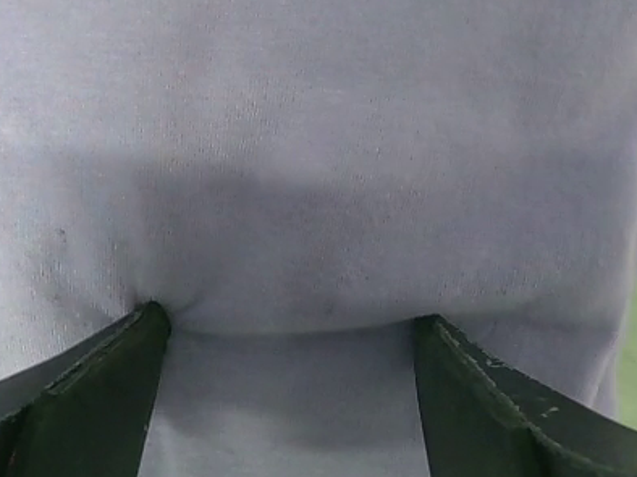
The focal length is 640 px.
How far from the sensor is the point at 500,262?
0.142 metres

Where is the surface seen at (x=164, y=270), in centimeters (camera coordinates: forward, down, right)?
(14.3, 0.7, -3.5)

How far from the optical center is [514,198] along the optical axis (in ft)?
0.460

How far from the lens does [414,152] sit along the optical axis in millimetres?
137

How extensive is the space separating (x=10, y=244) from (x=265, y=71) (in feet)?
0.230

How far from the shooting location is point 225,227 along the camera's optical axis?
0.140 m

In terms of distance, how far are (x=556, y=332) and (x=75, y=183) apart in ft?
0.382

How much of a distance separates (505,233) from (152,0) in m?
0.090

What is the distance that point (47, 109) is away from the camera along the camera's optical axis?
0.135 meters

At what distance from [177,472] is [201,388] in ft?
0.081

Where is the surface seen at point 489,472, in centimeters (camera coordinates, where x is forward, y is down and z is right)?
(8.6, 3.2, 2.3)

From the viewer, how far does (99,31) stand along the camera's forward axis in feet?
0.430

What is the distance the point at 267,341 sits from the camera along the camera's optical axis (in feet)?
0.490

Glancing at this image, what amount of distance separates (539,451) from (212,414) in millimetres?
99

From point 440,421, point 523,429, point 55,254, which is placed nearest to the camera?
point 523,429

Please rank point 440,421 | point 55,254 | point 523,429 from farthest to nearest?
point 55,254
point 440,421
point 523,429

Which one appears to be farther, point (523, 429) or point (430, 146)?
point (430, 146)

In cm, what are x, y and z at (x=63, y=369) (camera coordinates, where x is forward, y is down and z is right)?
(10.1, 2.1, -4.1)

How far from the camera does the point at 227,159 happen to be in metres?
0.136

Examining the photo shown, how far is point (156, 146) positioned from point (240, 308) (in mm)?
41

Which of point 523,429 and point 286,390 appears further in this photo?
point 286,390

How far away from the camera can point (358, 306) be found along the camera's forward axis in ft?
0.473
